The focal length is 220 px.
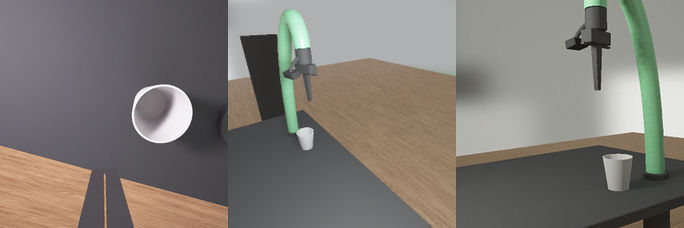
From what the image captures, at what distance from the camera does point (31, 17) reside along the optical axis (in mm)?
395

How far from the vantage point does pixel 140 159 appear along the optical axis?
1.513ft

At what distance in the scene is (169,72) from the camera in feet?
1.385

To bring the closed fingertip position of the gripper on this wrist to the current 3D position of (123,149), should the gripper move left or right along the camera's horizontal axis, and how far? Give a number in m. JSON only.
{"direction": "right", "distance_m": 0.025}

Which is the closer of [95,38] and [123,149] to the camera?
[95,38]

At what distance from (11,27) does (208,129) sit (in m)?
0.417

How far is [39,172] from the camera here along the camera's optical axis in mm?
1177

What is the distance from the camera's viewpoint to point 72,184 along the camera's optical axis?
47.13 inches

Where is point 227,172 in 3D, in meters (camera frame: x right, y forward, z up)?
(0.234, 0.472, -0.121)

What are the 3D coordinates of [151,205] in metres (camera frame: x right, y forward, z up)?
(0.201, 1.233, -0.497)

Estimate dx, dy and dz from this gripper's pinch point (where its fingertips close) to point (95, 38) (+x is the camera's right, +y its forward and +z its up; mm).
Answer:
(-28, 269, 175)

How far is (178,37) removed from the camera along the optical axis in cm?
40.9

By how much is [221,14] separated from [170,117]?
0.201 meters

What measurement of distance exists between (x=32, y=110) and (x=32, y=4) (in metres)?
0.192

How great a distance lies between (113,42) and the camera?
0.408 metres

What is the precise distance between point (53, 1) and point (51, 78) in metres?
0.133

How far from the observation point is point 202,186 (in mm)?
478

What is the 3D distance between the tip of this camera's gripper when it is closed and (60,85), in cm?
31.6

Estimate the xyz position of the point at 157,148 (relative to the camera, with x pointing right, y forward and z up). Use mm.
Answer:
(88, 456, -69)

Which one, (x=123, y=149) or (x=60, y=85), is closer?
(x=60, y=85)

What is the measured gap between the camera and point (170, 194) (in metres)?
1.221

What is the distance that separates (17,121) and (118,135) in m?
0.202

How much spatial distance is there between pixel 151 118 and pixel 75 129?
0.151 meters
